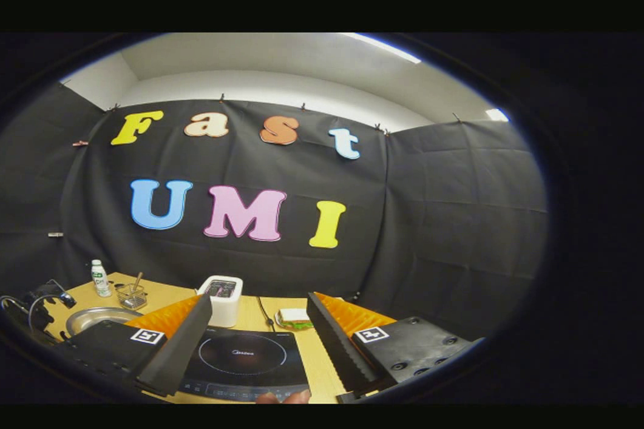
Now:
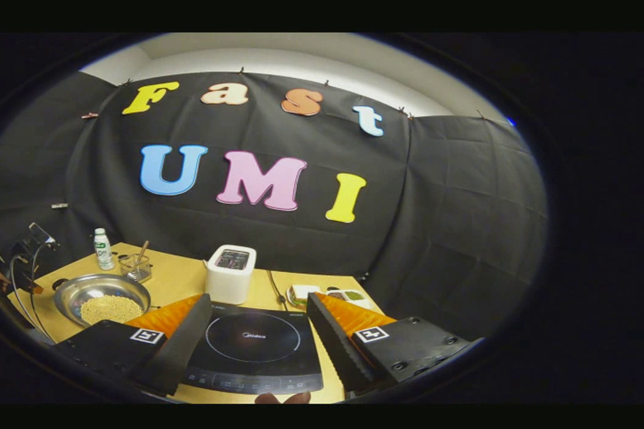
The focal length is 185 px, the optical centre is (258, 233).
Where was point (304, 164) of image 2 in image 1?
[284, 195]
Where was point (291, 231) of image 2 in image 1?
[276, 260]
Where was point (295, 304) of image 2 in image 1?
[283, 326]
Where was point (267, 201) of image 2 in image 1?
[252, 233]
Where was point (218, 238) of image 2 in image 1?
[206, 269]
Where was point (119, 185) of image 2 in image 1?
[112, 218]
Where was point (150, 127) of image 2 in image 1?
[138, 160]
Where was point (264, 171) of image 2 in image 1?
[246, 205]
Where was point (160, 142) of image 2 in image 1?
[148, 176]
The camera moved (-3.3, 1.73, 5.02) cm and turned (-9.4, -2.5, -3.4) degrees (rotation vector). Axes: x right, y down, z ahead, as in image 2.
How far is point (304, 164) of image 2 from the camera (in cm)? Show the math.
Match in image 1: (284, 195)
Lens distortion: too large to triangulate
Estimated depth ≈ 76.7 cm
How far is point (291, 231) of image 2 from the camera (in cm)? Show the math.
Match in image 1: (276, 260)
Lens distortion: small
With the camera's turn undone = (276, 260) rotated by (9.4, 2.5, 3.4) degrees = (283, 231)
Disparity in x = 283 - 291 = -8 px, too small to triangulate
Estimated depth ≈ 87.2 cm
